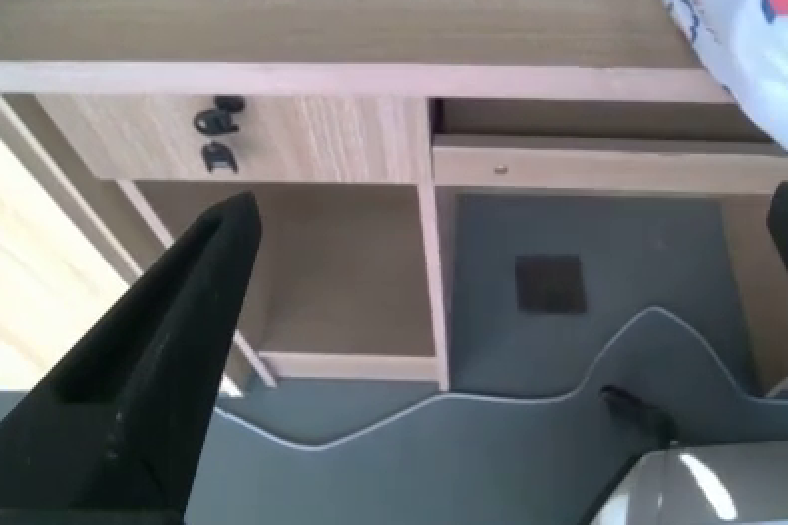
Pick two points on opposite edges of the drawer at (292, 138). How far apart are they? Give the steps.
True size: about 29.8 cm
Edges: (66, 135), (427, 141)
Apparent size = sqrt((427 - 66)^2 + (141 - 135)^2) = 361 px
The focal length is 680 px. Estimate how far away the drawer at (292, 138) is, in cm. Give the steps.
Depth = focal length * true size / apparent size = 680 * 29.8 / 361 = 56.1 cm
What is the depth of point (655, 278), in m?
1.210
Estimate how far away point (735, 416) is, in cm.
108.3
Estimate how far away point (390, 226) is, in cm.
112.6
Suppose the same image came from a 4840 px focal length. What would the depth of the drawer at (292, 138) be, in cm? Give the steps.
Depth = focal length * true size / apparent size = 4840 * 29.8 / 361 = 399.5 cm
